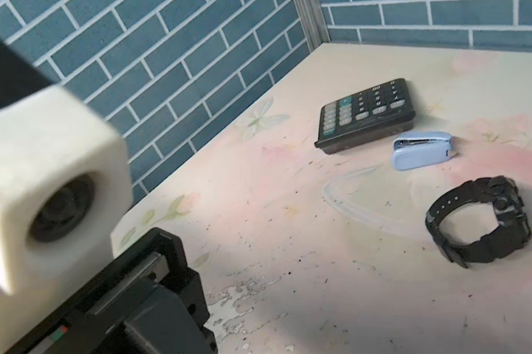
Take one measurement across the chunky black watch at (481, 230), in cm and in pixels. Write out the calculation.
Actual span ≈ 7.7 cm
Edge pixels: (462, 184), (493, 260)
Span in the image = √((493 − 462)² + (260 − 184)²) = 82 px
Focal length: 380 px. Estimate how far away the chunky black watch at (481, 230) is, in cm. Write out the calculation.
Depth = focal length × actual span ÷ span in the image = 380 × 7.7 ÷ 82 = 35.7 cm
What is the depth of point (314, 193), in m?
0.495
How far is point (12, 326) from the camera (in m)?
0.120
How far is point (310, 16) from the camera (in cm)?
76.6
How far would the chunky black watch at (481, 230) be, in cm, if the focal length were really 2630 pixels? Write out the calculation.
Depth = focal length × actual span ÷ span in the image = 2630 × 7.7 ÷ 82 = 247.0 cm
